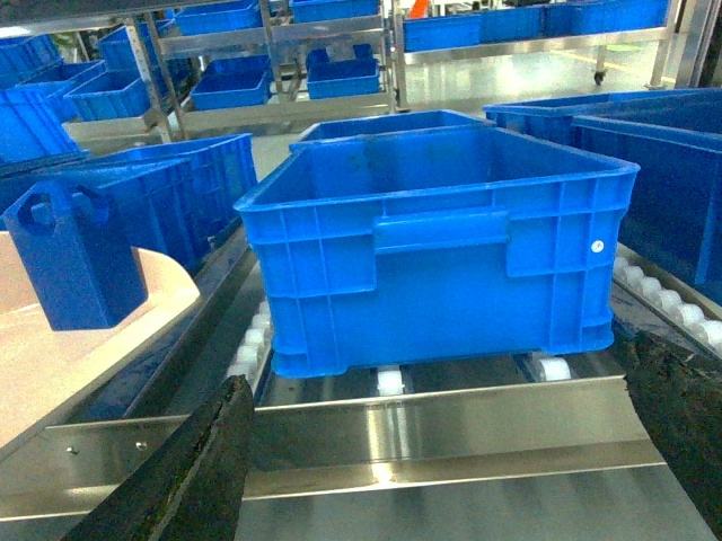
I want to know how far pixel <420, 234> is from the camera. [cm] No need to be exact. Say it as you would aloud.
thirty-four centimetres
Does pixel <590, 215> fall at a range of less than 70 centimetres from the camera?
yes
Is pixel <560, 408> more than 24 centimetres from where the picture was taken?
yes
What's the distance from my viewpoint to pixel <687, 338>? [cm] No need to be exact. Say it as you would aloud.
forty-four centimetres
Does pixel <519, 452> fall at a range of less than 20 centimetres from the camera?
no
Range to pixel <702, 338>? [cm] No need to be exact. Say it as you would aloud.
forty-three centimetres
